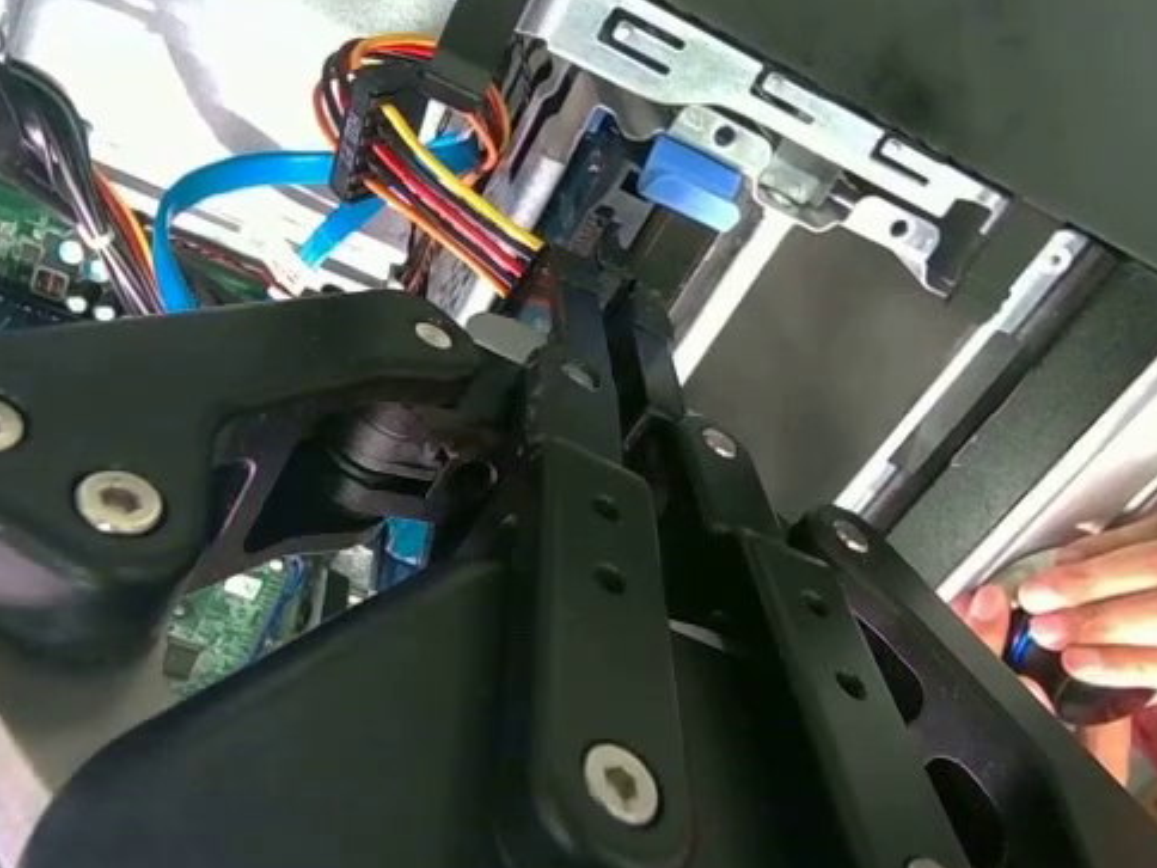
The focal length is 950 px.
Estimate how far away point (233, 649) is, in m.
0.410
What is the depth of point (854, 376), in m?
0.225
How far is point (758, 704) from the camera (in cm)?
8.9
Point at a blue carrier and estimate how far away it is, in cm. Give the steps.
Location: (687, 187)
Edges: (642, 160), (738, 208)
Apparent size = √((738 − 642)² + (208 − 160)²) = 107 px
True size ≈ 1.8 cm
Depth = focal length × true size ÷ apparent size = 950 × 1.8 ÷ 107 = 16.0 cm
